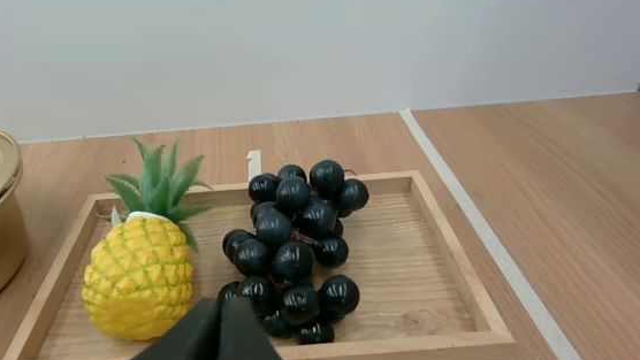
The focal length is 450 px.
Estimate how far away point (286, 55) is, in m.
0.446
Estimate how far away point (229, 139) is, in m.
0.461
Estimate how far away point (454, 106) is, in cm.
48.6
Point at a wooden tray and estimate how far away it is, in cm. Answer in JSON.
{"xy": [456, 358], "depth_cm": 22.1}
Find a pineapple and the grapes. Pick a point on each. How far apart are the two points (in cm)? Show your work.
Pineapple: pixel (139, 276), depth: about 22.1 cm
Grapes: pixel (295, 250), depth: about 23.0 cm
Offset across the image: about 7.8 cm
Depth offset = 23.0 - 22.1 = 0.9 cm
Straight-line distance = sqrt(offset across the image^2 + depth offset^2) = sqrt(7.8^2 + 0.9^2) = 7.9 cm
